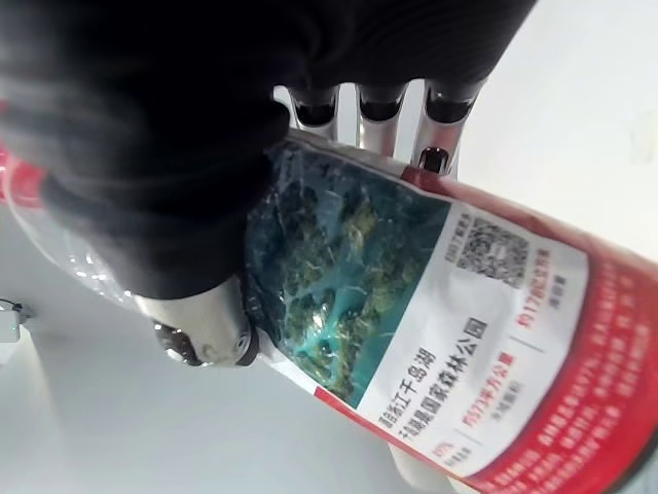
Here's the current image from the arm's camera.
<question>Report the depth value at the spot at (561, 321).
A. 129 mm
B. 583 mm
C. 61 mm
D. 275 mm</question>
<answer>C.</answer>
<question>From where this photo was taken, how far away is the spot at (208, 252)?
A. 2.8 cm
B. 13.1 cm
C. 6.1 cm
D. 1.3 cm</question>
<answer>C.</answer>
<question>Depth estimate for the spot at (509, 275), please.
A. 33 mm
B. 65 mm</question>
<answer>B.</answer>
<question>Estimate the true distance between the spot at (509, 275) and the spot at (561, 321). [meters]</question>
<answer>0.013 m</answer>
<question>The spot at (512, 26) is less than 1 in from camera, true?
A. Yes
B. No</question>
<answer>B.</answer>
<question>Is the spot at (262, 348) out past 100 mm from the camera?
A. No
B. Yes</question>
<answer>A.</answer>
